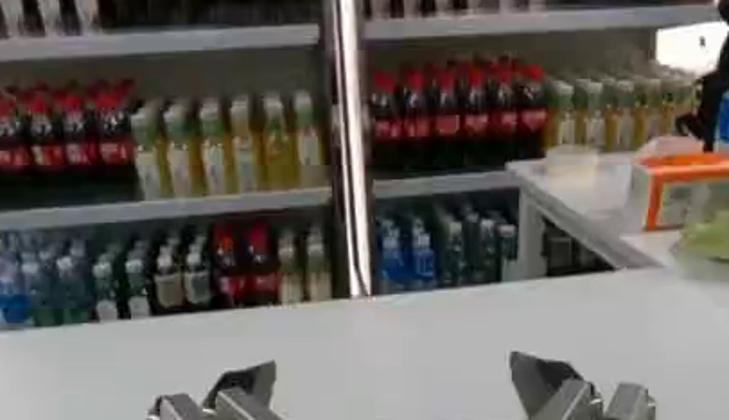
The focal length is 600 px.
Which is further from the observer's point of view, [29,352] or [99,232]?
[99,232]

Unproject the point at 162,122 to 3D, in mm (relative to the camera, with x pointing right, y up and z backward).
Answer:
(-460, 197, -1384)

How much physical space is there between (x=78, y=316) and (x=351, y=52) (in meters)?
0.89

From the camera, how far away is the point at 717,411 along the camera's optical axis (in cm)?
44.8

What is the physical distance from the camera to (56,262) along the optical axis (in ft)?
4.59

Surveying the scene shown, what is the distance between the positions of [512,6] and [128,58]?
0.99 meters

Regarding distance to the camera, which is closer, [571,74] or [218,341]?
[218,341]

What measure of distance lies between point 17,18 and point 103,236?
55.4 centimetres

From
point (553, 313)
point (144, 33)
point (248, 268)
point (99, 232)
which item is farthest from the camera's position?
point (99, 232)

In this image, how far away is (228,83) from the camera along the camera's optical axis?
166.7 cm

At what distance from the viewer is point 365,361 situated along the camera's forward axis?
54.7 centimetres

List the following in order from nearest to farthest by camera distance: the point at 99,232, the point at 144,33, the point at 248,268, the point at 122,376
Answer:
the point at 122,376, the point at 144,33, the point at 248,268, the point at 99,232

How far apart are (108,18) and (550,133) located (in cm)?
103.9

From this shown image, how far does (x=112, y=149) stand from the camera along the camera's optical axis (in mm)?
1340

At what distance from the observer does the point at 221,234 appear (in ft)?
4.83

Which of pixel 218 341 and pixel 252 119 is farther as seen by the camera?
pixel 252 119

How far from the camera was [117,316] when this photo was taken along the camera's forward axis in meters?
1.42

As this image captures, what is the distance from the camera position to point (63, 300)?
1.40m

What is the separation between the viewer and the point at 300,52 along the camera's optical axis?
1680 millimetres

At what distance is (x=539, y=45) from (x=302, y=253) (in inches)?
35.63

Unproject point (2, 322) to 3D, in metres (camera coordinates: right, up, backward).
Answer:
(-0.851, -0.265, -1.399)

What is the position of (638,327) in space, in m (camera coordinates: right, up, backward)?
(0.274, -0.117, -0.578)

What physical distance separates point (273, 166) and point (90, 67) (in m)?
0.60
